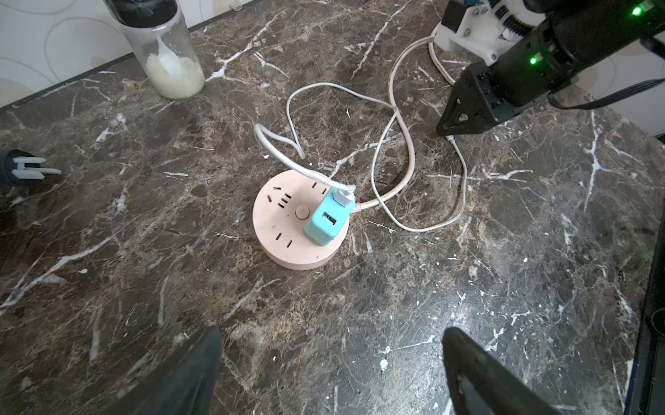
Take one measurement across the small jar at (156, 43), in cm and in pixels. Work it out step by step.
True size: about 6.4 cm
Edge pixels: (135, 55), (186, 27)
Size in the image = sqrt((186 - 135)^2 + (55 - 27)^2) = 58 px
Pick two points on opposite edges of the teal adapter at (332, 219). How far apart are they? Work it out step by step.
True size: about 2.5 cm
Edge pixels: (316, 209), (342, 226)
Size in the image = sqrt((342 - 316)^2 + (226 - 209)^2) = 31 px
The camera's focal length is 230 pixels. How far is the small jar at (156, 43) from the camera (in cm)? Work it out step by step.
Depth = focal length * true size / size in the image = 230 * 6.4 / 58 = 25.4 cm
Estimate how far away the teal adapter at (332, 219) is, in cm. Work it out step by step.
Depth = focal length * true size / size in the image = 230 * 2.5 / 31 = 18.5 cm
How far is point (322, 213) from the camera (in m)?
0.193
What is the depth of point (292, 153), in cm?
30.3
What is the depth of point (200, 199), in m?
0.264
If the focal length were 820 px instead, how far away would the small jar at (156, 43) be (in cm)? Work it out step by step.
Depth = focal length * true size / size in the image = 820 * 6.4 / 58 = 90.5 cm
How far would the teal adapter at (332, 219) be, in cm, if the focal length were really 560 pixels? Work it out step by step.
Depth = focal length * true size / size in the image = 560 * 2.5 / 31 = 45.2 cm
